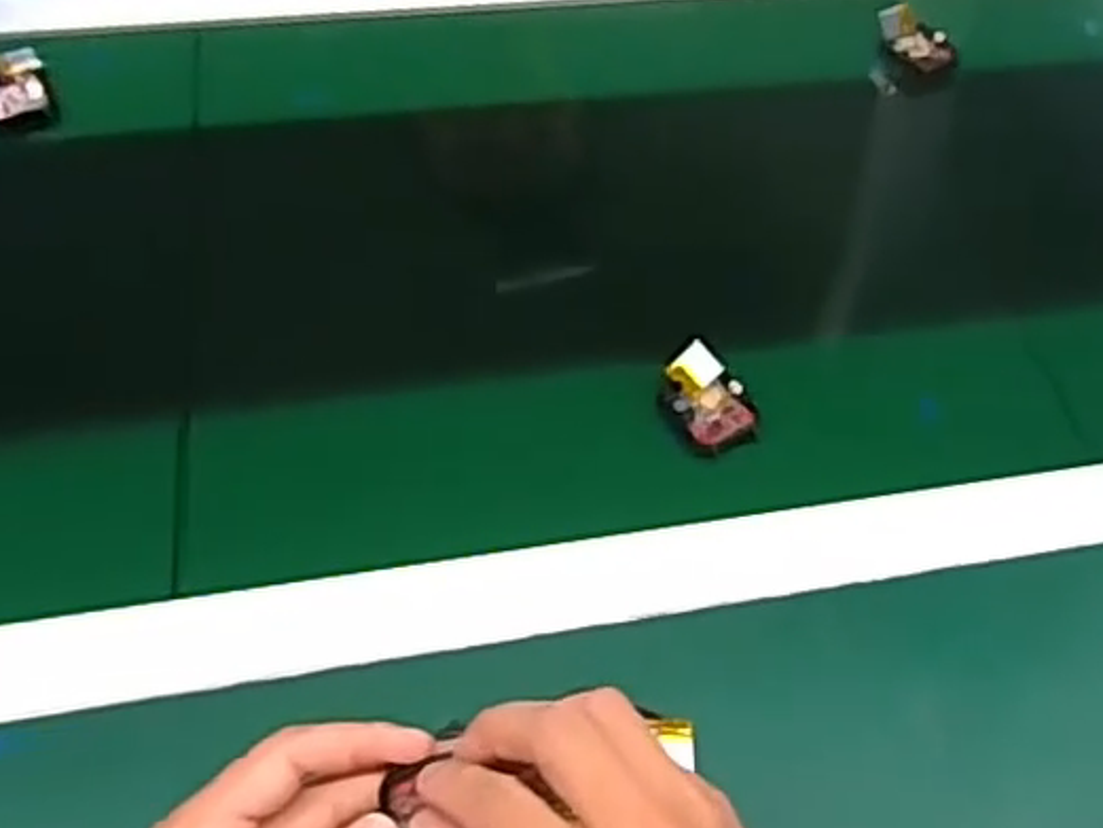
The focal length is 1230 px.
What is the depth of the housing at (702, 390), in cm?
57.9
